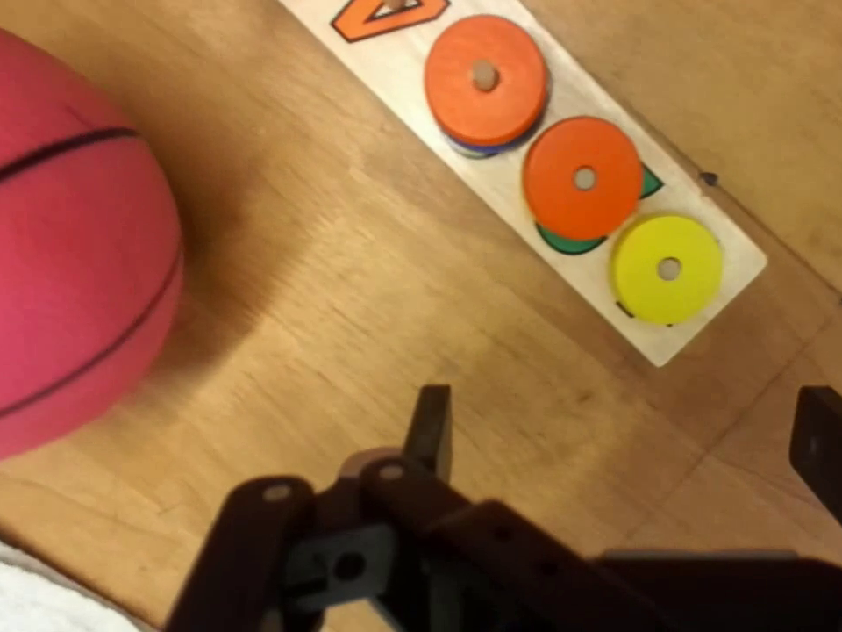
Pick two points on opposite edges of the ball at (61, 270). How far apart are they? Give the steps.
Real size ≈ 10.0 cm
Endpoints: (61, 63), (61, 436)
Size in pixels = 436 - 63 = 373 px
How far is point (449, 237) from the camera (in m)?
0.23
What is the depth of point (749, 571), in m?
0.09
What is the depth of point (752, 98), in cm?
22.1
